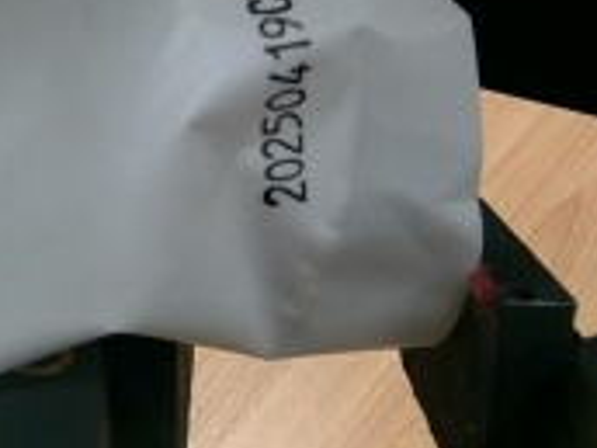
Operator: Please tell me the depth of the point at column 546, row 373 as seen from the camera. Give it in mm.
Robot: 75 millimetres
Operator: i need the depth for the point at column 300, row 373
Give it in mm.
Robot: 255 millimetres
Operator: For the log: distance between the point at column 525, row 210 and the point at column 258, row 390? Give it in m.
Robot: 0.155 metres
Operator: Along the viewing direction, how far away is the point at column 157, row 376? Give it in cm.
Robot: 7.3 centimetres
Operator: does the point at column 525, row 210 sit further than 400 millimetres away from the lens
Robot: No
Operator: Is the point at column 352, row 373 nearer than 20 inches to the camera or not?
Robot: Yes
